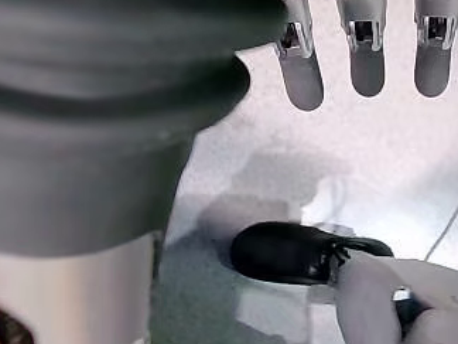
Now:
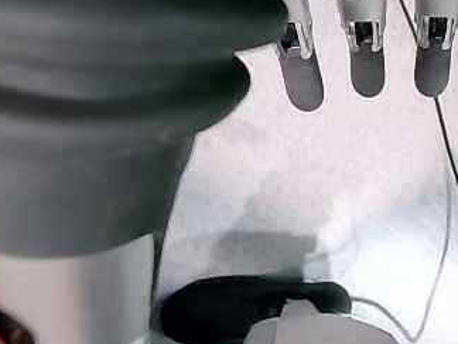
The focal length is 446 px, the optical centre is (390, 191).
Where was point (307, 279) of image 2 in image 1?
[354, 236]
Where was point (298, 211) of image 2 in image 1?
[348, 174]
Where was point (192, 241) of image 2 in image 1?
[253, 197]
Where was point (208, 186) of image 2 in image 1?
[267, 148]
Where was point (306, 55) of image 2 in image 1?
on the gripper
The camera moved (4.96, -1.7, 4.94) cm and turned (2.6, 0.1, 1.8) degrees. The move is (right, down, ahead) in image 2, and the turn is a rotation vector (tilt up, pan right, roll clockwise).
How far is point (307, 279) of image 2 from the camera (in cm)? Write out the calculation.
Same point in image 1: (354, 236)
Lens distortion: small
Corrected for the turn = (354, 236) rotated by (-2.6, -0.1, -1.8) degrees = (355, 258)
Shift in x = 355 - 307 = 48 px
Pixels from centre = 355 - 390 = -35 px
Depth = (focal length * move right - pixels from centre * move ahead) / shift = (446 * 4.96 - (-35) * 4.94) / 48 = (2212.16 - (-172.9)) / 48 = 2385.06 / 48 = 49.7 cm
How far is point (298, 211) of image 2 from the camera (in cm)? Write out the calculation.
Same point in image 1: (348, 174)
Lens distortion: small
Corrected for the turn = (348, 174) rotated by (-2.6, -0.1, -1.8) degrees = (347, 196)
Shift in x = 347 - 298 = 49 px
Pixels from centre = 347 - 390 = -43 px
Depth = (focal length * move right - pixels from centre * move ahead) / shift = (446 * 4.96 - (-43) * 4.94) / 49 = (2212.16 - (-212.42)) / 49 = 2424.58 / 49 = 49.5 cm
